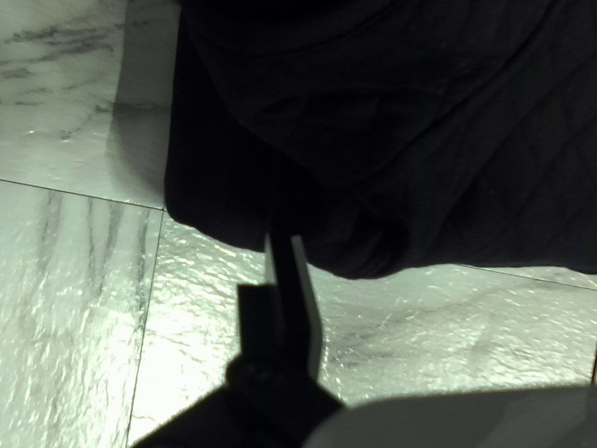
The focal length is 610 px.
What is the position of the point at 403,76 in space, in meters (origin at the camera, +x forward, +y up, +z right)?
(0.183, 0.042, 0.029)

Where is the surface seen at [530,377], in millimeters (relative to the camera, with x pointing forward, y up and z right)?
(387, -94, 139)

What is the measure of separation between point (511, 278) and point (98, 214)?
249 mm

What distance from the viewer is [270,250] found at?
132 millimetres

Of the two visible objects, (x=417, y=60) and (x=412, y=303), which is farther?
(x=412, y=303)

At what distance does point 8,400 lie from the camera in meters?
0.217

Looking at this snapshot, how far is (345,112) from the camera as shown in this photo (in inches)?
7.08

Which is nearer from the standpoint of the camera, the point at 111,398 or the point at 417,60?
the point at 417,60

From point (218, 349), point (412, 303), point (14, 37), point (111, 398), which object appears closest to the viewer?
point (14, 37)

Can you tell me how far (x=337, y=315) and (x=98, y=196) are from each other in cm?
13.4

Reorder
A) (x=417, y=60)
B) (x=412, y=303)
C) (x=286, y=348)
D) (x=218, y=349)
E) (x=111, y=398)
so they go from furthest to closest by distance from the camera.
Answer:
1. (x=412, y=303)
2. (x=218, y=349)
3. (x=111, y=398)
4. (x=417, y=60)
5. (x=286, y=348)

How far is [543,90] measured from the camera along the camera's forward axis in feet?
0.755

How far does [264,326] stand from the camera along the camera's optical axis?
119 millimetres

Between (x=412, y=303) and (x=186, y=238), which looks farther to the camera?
(x=412, y=303)

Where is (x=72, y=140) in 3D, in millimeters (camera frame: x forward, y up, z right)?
(229, 33, -88)

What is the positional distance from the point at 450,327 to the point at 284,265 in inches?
9.64

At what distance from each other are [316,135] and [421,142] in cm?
3.3

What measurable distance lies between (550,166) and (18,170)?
19.5 cm

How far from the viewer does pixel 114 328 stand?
24.1 centimetres

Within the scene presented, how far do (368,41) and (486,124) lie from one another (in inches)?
2.42

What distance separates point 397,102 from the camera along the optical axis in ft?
0.606

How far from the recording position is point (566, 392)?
8.2 cm

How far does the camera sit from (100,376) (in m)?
0.238
